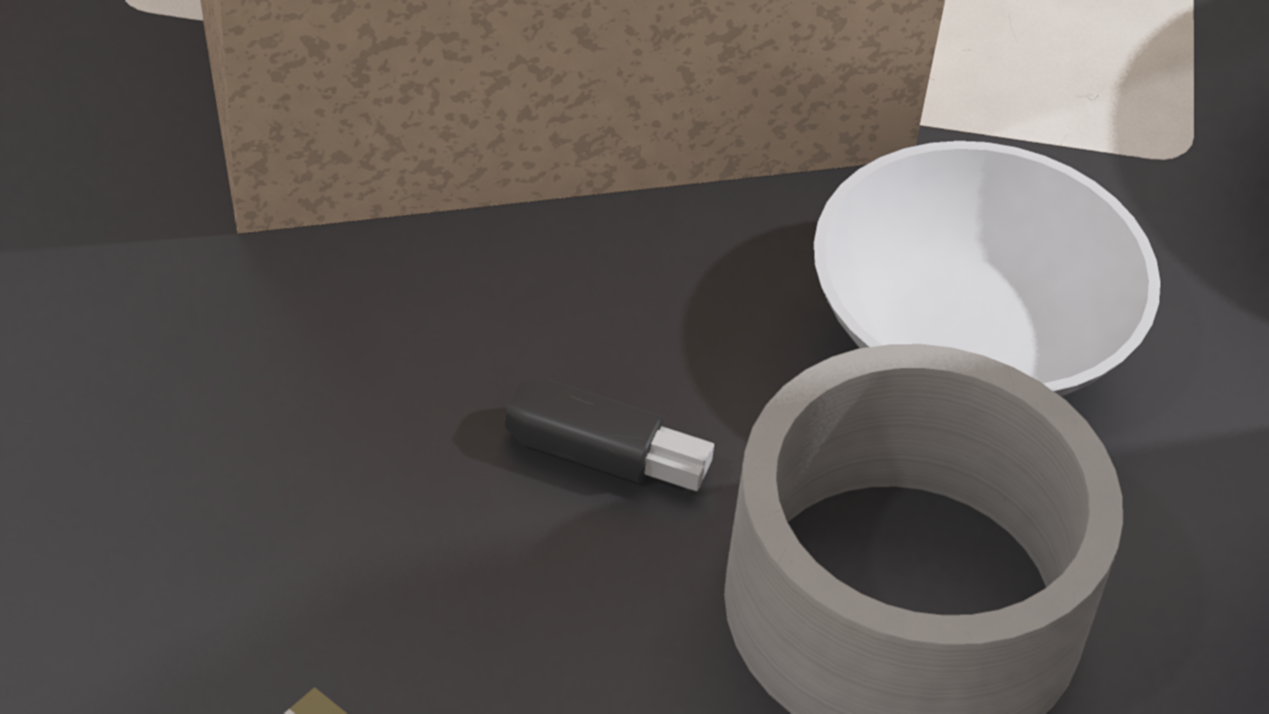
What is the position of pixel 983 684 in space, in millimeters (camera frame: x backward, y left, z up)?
(-601, -82, -77)

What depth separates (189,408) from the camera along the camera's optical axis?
2.231 ft

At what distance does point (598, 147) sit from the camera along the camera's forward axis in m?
0.728

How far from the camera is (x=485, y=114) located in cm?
70.9

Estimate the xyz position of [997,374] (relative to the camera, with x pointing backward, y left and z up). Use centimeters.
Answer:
(-64.2, -9.1, -0.4)

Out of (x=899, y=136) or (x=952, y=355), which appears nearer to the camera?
(x=952, y=355)

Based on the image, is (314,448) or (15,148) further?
(15,148)

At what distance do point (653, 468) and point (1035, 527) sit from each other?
100 mm

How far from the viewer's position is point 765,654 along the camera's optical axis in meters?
0.624

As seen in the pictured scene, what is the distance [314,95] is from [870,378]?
171 mm

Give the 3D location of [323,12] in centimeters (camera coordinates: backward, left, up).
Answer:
(-66.9, 8.1, 9.0)

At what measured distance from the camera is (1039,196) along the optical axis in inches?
28.57

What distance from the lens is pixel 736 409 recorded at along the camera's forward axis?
692 millimetres

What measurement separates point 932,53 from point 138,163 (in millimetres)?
231

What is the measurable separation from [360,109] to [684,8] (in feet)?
0.303

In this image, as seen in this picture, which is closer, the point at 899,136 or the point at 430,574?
the point at 430,574

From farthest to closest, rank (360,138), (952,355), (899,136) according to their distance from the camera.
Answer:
(899,136) > (360,138) > (952,355)

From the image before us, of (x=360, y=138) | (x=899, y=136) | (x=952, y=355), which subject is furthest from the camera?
(x=899, y=136)

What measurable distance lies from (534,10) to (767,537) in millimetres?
168

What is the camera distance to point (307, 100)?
2.266ft

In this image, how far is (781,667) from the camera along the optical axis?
620 millimetres

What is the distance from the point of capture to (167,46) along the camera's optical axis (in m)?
0.772

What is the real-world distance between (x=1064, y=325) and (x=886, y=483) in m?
0.077
